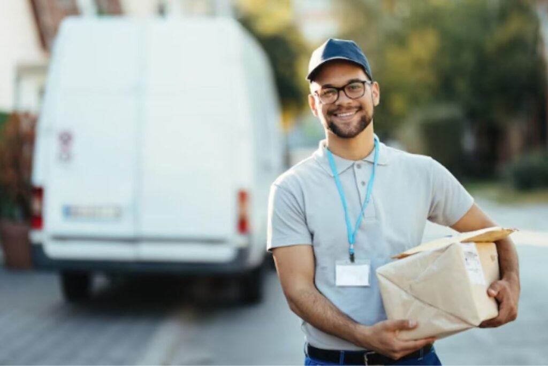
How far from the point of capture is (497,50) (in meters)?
28.2

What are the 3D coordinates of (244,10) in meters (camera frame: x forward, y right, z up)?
(36.38, -1.20, 6.92)

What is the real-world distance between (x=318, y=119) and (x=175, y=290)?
8239mm

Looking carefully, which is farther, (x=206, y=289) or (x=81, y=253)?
(x=206, y=289)

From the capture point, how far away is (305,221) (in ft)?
9.32

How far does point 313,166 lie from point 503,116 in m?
27.0

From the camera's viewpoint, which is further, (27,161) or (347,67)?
(27,161)

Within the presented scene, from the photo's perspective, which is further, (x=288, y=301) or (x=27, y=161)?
(x=27, y=161)

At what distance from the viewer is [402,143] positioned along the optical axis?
33.7m

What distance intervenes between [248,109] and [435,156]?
21.7 metres

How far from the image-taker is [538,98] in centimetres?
2906

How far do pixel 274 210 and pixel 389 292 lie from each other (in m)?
0.47

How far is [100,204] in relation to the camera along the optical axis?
8.59m

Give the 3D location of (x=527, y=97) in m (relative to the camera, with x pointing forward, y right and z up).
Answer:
(28.56, 8.02, 2.69)

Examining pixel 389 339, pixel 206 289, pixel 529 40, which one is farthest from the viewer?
pixel 529 40

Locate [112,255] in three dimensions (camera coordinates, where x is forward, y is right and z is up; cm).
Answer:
(856, -154, -69)

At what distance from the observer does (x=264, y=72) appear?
11977 mm

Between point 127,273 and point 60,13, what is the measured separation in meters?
14.6

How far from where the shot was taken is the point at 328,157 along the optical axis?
2.93 meters

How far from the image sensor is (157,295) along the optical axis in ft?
34.7

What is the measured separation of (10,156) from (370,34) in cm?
2403

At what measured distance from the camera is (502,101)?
92.7 ft

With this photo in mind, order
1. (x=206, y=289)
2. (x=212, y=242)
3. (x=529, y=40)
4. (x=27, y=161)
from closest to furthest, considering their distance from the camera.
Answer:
(x=212, y=242) < (x=206, y=289) < (x=27, y=161) < (x=529, y=40)
